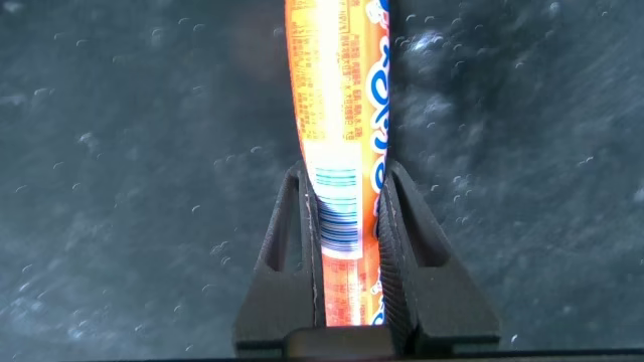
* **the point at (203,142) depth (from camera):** 12.0 centimeters
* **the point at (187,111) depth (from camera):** 11.5 centimeters
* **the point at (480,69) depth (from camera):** 10.9 centimeters
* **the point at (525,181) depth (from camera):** 12.6 centimeters
